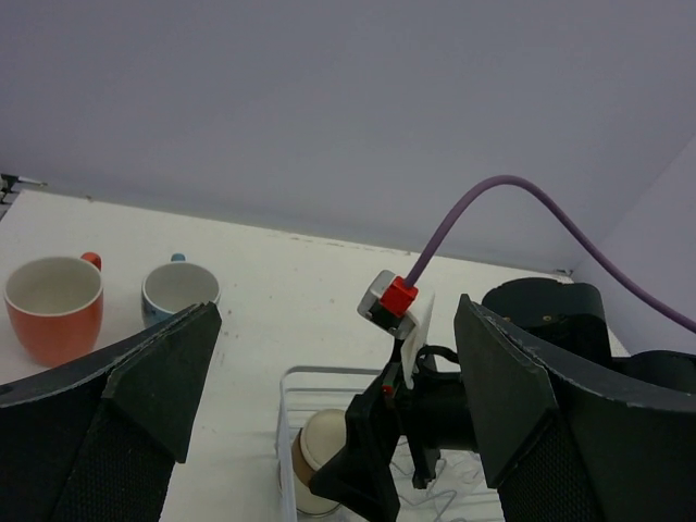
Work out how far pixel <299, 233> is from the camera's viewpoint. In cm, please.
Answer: 82.7 cm
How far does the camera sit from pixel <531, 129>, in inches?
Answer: 30.0 in
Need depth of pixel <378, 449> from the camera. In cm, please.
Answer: 27.6 cm
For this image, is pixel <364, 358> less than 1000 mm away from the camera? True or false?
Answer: true
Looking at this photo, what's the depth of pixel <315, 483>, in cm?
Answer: 32.7 cm
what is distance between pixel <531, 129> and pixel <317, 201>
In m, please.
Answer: 0.410 m
